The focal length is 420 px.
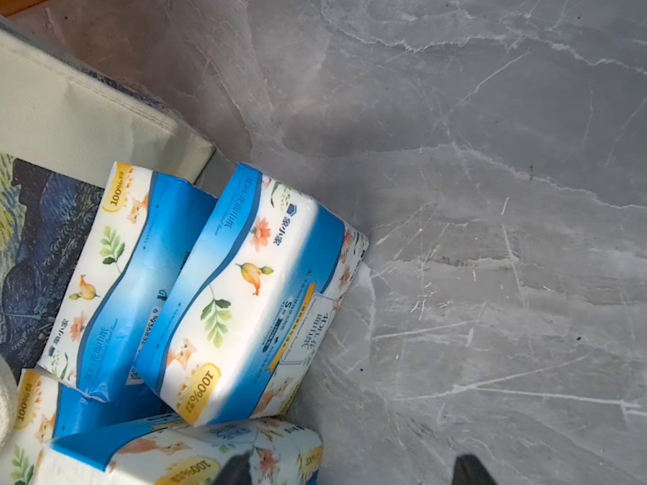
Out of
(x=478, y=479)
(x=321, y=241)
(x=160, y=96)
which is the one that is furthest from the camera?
(x=160, y=96)

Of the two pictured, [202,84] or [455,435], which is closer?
[455,435]

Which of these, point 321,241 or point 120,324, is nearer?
point 321,241

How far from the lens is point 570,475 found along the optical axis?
225 mm

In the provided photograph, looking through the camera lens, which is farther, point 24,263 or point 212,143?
point 212,143

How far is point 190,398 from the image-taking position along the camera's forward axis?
230 millimetres

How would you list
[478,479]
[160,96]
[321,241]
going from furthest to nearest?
[160,96]
[321,241]
[478,479]

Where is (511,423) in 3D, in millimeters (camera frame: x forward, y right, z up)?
(242, 113, -100)

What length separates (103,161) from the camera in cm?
31.6

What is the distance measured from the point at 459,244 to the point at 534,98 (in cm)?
10.5

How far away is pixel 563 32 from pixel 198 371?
12.15 inches

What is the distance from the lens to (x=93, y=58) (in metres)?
0.488

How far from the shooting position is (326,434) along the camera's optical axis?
0.288 meters

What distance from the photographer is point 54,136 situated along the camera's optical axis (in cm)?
28.8

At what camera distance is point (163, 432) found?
230 mm

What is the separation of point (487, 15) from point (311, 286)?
0.229 metres

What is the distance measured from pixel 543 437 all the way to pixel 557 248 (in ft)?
0.343

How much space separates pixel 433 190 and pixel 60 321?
25.9 cm

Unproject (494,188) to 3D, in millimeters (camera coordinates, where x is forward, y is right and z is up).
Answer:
(274, 116, 34)

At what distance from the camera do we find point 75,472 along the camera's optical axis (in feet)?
0.659

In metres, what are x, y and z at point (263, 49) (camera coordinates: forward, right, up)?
(0.386, -0.052, 0.164)

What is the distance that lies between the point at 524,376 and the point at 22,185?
335mm

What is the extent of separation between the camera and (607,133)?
0.825 ft
